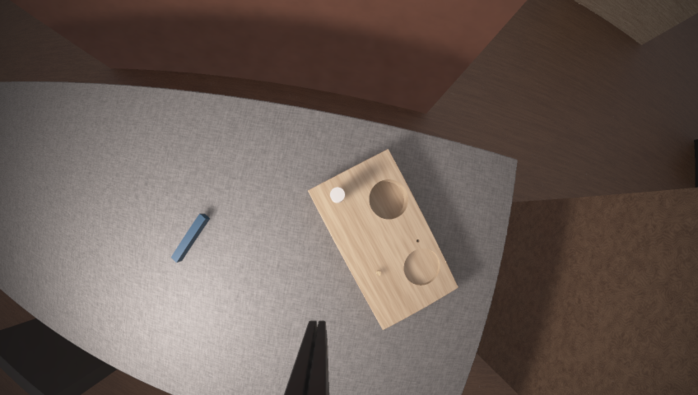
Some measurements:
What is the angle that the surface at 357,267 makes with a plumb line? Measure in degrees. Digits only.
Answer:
90
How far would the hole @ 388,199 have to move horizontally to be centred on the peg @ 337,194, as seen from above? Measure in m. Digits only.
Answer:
0.068
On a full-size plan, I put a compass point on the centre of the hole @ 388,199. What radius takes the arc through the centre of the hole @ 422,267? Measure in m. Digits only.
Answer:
0.103
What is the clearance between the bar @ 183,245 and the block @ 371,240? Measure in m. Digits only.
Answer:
0.158
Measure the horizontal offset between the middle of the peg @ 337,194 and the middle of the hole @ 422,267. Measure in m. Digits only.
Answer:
0.149
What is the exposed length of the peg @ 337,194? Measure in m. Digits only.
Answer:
0.039
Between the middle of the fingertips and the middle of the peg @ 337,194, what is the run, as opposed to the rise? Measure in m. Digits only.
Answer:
0.069
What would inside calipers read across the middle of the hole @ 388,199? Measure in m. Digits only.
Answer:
0.053
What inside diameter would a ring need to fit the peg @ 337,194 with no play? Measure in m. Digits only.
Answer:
0.018
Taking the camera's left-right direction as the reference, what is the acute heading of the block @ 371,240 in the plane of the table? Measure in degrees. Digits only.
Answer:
62
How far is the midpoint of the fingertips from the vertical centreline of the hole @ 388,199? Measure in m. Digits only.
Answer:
0.099
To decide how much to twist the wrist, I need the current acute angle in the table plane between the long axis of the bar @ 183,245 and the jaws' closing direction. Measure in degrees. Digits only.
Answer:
51
